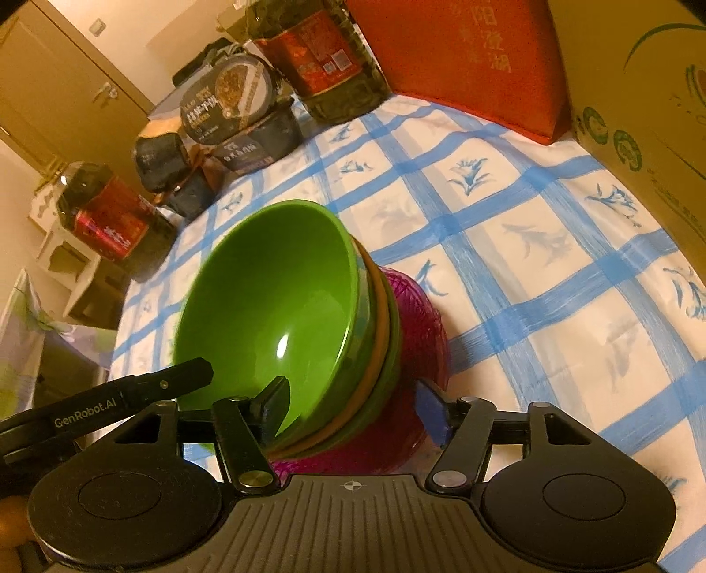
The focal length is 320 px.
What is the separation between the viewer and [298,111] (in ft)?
1.999

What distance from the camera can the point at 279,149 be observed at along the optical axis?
20.72 inches

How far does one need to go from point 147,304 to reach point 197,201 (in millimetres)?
225

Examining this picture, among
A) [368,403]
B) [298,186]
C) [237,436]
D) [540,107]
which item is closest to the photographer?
[237,436]

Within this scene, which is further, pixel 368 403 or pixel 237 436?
pixel 368 403

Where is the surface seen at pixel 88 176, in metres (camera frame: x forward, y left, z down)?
(0.444, 0.498, -0.243)

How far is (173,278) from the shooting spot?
1.755ft

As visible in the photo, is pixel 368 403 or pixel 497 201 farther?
pixel 497 201

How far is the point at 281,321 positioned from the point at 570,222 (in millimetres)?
256

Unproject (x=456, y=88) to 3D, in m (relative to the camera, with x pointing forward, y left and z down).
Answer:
(0.353, -0.138, -0.286)

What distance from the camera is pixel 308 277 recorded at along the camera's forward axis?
0.208m

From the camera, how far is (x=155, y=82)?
1226 mm

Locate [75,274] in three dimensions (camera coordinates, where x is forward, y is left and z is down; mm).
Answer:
(1425, 1609, -175)

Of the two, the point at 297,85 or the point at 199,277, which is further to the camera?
the point at 297,85

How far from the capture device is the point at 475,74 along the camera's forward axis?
11.71 inches

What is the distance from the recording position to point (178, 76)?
1188mm

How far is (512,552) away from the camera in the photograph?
3.7 centimetres

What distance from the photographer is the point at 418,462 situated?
8.51 inches

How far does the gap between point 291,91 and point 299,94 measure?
1.7 centimetres

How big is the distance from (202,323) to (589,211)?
33.6 centimetres

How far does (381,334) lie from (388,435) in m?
0.077

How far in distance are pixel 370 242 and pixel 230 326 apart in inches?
7.02

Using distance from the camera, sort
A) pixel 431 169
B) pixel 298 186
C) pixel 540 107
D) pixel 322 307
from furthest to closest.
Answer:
pixel 298 186, pixel 431 169, pixel 540 107, pixel 322 307
